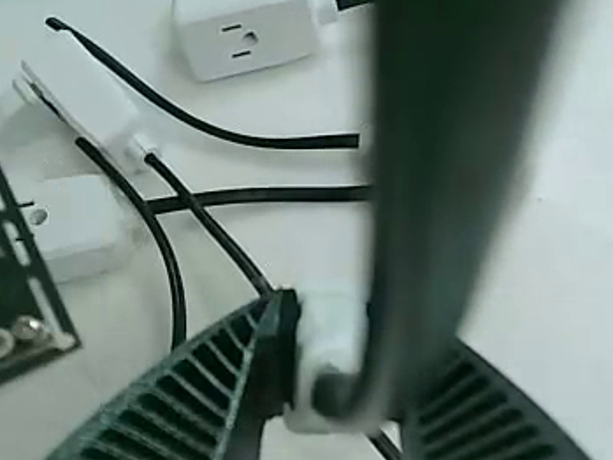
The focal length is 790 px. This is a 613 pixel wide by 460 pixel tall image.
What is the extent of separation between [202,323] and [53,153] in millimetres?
89

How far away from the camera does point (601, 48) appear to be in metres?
0.266

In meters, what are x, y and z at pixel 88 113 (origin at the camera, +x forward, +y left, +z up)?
(0.260, 0.070, 0.038)

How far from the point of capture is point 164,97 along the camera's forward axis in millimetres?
291

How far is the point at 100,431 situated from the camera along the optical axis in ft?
0.313

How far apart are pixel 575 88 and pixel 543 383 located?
0.335 ft

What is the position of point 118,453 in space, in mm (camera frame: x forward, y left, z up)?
(93, 21, -25)

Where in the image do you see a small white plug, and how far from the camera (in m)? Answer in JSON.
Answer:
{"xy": [320, 359], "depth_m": 0.121}

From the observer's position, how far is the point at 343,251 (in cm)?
25.2

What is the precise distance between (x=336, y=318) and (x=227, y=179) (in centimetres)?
15.6

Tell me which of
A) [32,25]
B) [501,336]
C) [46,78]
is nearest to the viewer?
[501,336]

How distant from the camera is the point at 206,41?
0.911 ft

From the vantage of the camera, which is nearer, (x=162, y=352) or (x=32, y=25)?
(x=162, y=352)

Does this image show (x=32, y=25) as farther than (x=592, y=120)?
Yes

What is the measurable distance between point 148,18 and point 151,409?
0.236 metres

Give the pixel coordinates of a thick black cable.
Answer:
[468,34]

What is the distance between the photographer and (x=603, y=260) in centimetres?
23.5

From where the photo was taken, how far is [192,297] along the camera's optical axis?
0.256 m

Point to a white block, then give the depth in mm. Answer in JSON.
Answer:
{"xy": [74, 211], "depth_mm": 253}

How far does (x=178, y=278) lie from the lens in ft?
0.842
